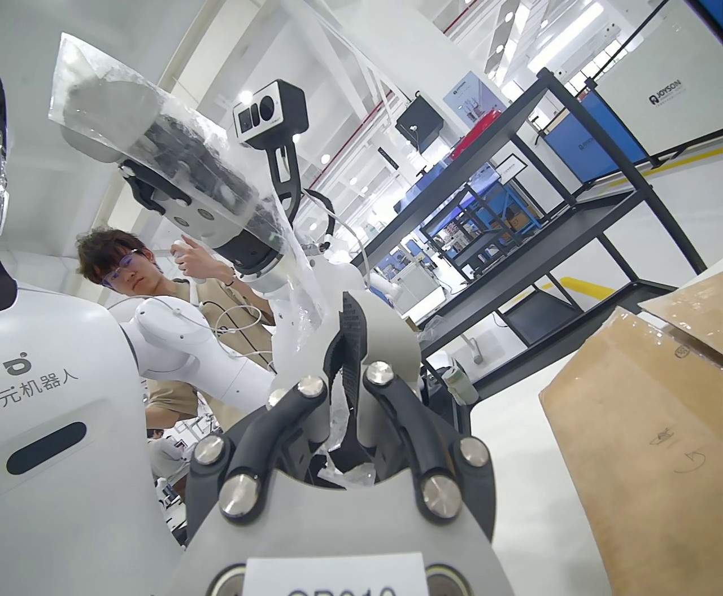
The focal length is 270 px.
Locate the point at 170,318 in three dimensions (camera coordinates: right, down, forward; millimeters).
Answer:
(-293, 30, 432)

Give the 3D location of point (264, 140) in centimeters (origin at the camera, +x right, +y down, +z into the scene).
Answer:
(-8.1, -14.4, 24.1)

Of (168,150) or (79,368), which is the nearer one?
(168,150)

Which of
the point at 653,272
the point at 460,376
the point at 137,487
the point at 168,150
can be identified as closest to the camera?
the point at 168,150

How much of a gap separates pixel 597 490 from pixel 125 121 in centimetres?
37.8

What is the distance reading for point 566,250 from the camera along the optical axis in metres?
0.623

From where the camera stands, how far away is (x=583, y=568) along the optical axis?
0.259 meters

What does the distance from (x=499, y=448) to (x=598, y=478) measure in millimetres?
348

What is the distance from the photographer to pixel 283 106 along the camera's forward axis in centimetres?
21.8

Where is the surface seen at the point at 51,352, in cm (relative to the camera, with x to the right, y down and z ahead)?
(-30.4, 5.1, 25.8)

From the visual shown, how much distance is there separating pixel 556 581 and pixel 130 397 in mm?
524

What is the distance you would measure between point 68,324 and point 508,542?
1.974 ft

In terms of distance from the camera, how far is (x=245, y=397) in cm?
46.9

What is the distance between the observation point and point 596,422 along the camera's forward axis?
211 mm

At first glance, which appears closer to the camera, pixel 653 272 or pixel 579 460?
pixel 579 460

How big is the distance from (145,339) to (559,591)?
0.607 meters

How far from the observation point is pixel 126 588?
0.850 feet

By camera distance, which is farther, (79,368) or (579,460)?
(79,368)

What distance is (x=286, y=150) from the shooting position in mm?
251

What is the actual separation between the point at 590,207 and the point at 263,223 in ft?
3.076

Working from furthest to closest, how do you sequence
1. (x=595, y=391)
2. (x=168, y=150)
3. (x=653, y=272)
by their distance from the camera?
(x=653, y=272), (x=595, y=391), (x=168, y=150)

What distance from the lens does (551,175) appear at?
838mm

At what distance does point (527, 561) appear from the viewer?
30.7 centimetres
